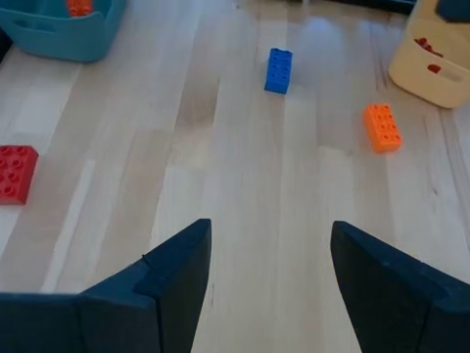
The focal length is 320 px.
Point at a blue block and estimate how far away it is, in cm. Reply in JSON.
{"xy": [281, 57], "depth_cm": 46.0}
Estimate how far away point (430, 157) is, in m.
0.436
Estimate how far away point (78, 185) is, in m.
0.358
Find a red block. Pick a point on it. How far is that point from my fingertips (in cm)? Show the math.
Where the fingertips would meet: pixel (273, 235), depth ~ 11.0 cm
Red block: pixel (16, 161), depth ~ 34.1 cm
Ahead = object depth - fingertip depth = 34.1 - 11.0 = 23.1 cm
Right of the fingertips ~ -25.7 cm
Down from the fingertips ~ -3.9 cm
Total distance = sqrt(ahead**2 + right**2 + down**2) = sqrt(23.1**2 + (-25.7)**2 + (-3.9)**2) = 34.8 cm
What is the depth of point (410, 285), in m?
0.063
